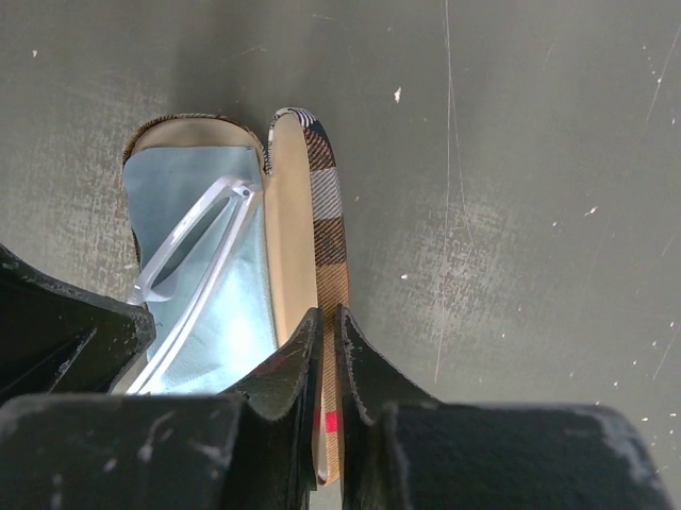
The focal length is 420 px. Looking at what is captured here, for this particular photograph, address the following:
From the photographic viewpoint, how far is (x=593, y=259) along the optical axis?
0.706 feet

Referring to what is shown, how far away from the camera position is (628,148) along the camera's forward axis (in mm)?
201

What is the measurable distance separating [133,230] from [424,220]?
0.136 metres

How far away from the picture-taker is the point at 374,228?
0.211 meters

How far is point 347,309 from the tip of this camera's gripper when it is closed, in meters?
0.011

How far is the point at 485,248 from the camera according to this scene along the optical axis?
0.701ft

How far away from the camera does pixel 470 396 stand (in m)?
0.235

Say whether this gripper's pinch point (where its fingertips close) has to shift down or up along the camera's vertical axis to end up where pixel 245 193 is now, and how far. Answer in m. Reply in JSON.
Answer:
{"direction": "up", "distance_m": 0.049}

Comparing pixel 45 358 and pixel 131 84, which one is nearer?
pixel 45 358

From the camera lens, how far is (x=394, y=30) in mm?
188

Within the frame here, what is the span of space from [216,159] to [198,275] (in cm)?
5.2

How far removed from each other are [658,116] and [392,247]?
0.142m

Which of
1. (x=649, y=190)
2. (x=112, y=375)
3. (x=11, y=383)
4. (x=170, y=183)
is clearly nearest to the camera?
(x=11, y=383)

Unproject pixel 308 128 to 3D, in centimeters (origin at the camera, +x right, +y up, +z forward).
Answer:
(-1.1, 4.4, 13.9)

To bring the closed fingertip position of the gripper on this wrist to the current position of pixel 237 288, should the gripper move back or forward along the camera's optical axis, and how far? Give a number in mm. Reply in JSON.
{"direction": "forward", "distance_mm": 45}

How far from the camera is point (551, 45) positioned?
190mm

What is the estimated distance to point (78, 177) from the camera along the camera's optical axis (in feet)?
0.670

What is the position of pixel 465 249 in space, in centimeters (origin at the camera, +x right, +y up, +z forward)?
(6.4, 0.5, 21.4)

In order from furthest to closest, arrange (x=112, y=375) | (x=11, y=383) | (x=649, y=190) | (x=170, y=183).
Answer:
(x=649, y=190)
(x=170, y=183)
(x=112, y=375)
(x=11, y=383)

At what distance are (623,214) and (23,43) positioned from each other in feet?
0.981

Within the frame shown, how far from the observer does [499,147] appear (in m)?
0.201

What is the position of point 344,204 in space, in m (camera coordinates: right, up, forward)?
(0.002, 0.027, 0.208)

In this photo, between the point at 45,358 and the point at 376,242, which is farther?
the point at 376,242

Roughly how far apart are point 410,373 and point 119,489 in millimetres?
214

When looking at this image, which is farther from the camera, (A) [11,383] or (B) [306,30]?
(B) [306,30]

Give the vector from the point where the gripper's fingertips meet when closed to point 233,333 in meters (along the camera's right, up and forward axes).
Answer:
(-0.047, -0.015, 0.047)

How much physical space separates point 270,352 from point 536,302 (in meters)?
0.141
